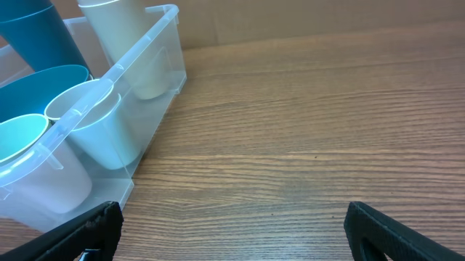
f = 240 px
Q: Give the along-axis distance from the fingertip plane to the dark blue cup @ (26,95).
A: Something like 29.2 centimetres.
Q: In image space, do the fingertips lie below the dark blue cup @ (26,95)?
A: Yes.
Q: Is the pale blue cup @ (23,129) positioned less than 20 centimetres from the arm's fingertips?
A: no
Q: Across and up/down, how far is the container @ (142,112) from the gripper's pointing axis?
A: To line the gripper up with the container @ (142,112) in its own frame, it should move 12.1 centimetres to the left and 4.1 centimetres down.
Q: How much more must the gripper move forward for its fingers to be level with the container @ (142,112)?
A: I'd say 23.0 centimetres.
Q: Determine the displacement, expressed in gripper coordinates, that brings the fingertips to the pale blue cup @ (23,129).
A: The fingertips will meet the pale blue cup @ (23,129) after a gripper-frame move of 22.5 centimetres to the left, 3.4 centimetres down and 15.6 centimetres forward.
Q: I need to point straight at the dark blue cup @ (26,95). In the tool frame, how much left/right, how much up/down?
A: To line the gripper up with the dark blue cup @ (26,95) in its own frame, it should move 33.2 centimetres to the left and 3.5 centimetres down.
